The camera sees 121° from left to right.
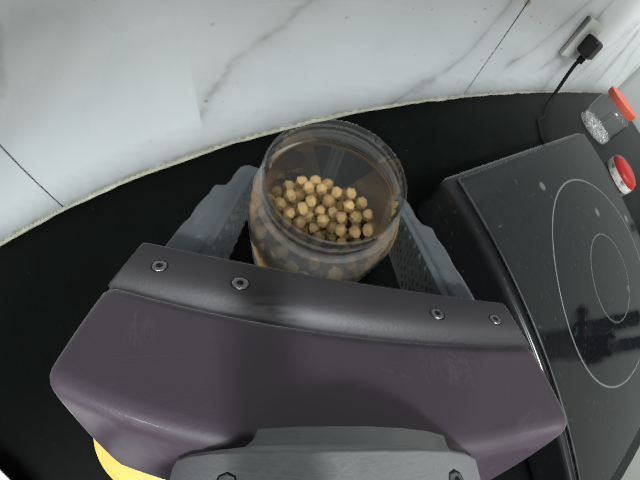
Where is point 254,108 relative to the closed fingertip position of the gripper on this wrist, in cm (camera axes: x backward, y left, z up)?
(-3.4, 5.2, 7.7)

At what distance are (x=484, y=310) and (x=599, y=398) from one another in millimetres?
220

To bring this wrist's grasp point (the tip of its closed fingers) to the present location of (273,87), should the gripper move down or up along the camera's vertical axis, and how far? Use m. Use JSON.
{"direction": "up", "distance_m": 0.088}

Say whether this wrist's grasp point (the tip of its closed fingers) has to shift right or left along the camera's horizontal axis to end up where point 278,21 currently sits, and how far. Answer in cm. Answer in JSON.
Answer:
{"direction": "left", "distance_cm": 2.7}

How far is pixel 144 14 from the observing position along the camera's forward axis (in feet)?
0.351

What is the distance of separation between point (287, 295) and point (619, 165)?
1.721ft

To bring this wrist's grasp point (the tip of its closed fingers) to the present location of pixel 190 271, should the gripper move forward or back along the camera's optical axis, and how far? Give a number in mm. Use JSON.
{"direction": "back", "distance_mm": 116}

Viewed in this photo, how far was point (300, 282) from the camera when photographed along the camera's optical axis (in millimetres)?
74

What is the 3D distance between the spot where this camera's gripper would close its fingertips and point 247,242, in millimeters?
68

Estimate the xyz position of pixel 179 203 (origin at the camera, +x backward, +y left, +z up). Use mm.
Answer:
(-216, 109, 28)

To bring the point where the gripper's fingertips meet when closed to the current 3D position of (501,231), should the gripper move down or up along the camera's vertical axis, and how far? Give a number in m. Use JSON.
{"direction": "down", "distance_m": 0.020}

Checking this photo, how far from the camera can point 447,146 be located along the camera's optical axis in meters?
0.286

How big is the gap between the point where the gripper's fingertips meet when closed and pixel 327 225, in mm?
20

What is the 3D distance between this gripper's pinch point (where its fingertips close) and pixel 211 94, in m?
0.107

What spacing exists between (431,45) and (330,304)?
26.2 centimetres

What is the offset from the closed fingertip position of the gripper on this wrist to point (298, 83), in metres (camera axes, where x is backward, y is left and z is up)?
(-0.029, 0.018, 0.095)

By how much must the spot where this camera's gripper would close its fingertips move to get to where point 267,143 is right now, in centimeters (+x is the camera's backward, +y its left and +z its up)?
(-6.5, 4.6, 5.7)

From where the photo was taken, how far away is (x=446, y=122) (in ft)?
0.986

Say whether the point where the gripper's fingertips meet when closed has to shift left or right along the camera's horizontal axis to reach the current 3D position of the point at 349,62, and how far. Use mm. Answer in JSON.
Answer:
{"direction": "right", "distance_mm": 22}

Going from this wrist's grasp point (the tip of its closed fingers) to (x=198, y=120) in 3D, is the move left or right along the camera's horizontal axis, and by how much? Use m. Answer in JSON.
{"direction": "left", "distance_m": 0.091}
